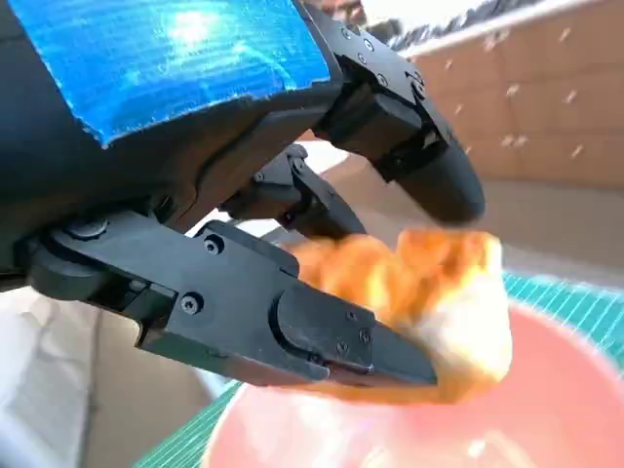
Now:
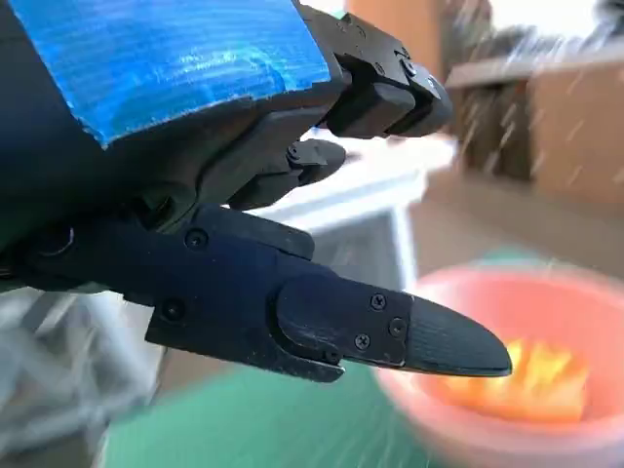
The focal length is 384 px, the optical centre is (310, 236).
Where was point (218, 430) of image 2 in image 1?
out of view
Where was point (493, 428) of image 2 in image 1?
out of view
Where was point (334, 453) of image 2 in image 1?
out of view
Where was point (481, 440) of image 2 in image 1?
out of view
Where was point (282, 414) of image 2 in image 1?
out of view
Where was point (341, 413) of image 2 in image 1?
out of view
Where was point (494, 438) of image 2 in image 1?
out of view
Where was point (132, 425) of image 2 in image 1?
out of view
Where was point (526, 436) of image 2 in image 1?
out of view
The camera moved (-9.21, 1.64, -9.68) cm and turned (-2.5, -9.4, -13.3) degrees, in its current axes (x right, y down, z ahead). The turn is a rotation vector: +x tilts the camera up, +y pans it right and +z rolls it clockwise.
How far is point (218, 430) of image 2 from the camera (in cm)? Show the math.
Match in image 1: out of view, so can't triangulate
Depth by eye ≈ 37.2 cm
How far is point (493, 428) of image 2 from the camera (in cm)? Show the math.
Match in image 1: out of view, so can't triangulate
Depth by eye ≈ 22.1 cm
